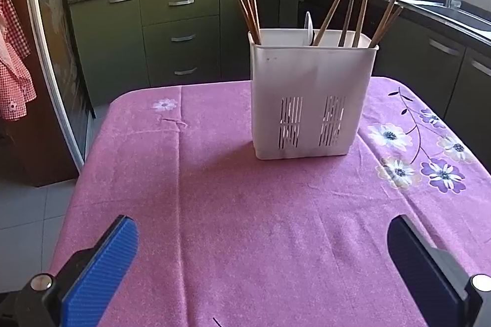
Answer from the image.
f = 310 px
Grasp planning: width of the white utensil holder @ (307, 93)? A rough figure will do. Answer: ~14 cm
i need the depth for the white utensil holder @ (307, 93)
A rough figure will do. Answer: ~34 cm
